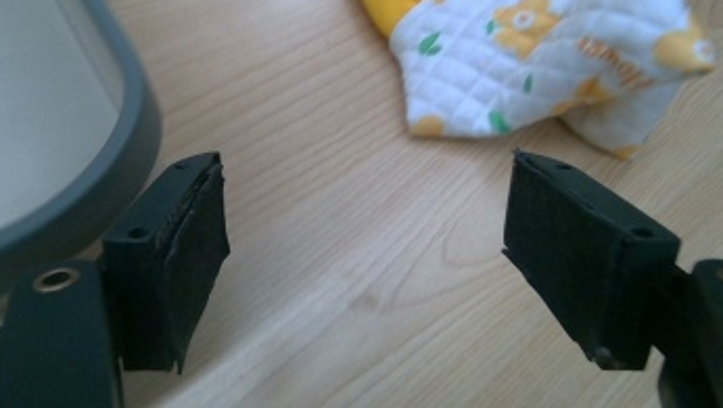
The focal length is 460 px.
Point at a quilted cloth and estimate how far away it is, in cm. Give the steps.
Pixel: (542, 30)
Opposite edges: (383, 32), (701, 32)
Span in the image = 701 - 383 = 318 px
True span ≈ 12.6 cm
Distance = focal length · true span / span in the image = 460 · 12.6 / 318 = 18.2 cm
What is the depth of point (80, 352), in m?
0.052
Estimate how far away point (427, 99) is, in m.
0.203
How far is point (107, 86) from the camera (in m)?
0.220
